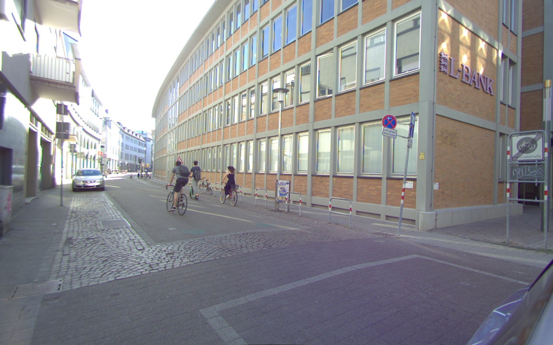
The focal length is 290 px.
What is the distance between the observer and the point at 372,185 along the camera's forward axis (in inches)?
400

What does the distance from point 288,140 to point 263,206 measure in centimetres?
380

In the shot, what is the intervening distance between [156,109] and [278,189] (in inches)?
2097

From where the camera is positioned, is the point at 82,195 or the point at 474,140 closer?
the point at 474,140

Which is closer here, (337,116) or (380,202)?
(380,202)

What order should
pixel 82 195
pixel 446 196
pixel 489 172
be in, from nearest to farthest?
pixel 446 196, pixel 489 172, pixel 82 195

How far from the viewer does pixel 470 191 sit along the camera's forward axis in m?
10.2

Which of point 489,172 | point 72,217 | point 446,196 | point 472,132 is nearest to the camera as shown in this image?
point 72,217

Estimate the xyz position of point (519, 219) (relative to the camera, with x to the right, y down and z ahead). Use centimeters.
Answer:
(916, 180, 1063)

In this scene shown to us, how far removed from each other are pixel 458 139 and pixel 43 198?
56.1ft

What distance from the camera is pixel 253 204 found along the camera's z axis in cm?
1339

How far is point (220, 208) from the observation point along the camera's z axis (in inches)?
431

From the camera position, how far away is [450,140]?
30.6 feet

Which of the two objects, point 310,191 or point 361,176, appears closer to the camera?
point 361,176

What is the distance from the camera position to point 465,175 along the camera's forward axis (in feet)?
32.9

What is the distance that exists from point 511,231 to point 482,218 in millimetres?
2060

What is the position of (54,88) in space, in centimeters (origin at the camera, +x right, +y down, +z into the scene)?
(-833, -297, 1092)

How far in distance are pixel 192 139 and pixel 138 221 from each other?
21.3 m

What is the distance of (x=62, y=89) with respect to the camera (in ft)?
36.3

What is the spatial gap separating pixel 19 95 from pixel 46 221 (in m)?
4.23

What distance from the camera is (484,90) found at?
423 inches

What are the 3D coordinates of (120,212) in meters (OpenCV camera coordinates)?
(-5.05, 1.40, 9.50)

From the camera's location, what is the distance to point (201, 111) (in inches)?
1026
